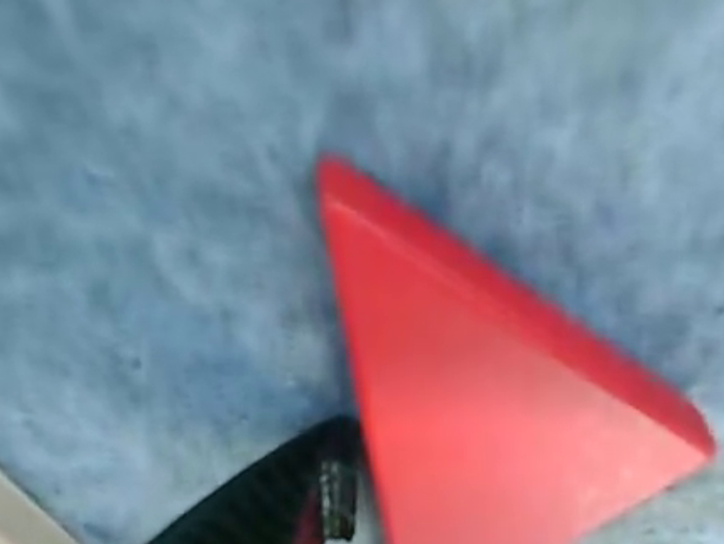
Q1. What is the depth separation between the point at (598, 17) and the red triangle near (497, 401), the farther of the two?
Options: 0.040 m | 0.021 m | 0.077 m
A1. 0.021 m

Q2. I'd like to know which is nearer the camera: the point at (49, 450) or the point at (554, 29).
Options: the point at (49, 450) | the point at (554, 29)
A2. the point at (554, 29)

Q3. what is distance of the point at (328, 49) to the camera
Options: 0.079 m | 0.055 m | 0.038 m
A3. 0.079 m

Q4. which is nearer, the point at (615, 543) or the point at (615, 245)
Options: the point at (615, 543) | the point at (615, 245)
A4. the point at (615, 245)

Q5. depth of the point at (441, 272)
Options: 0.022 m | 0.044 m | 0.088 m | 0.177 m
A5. 0.088 m

